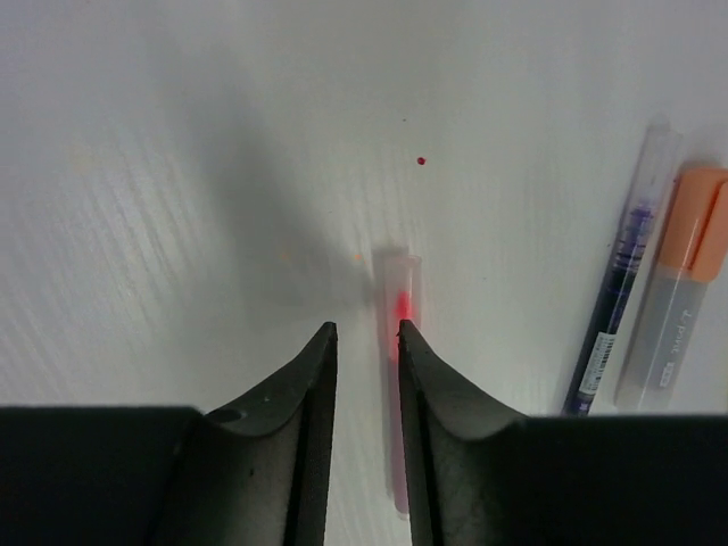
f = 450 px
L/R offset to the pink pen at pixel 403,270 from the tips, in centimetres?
1.4cm right

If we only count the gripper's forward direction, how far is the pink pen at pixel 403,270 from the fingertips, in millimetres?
roughly 24mm

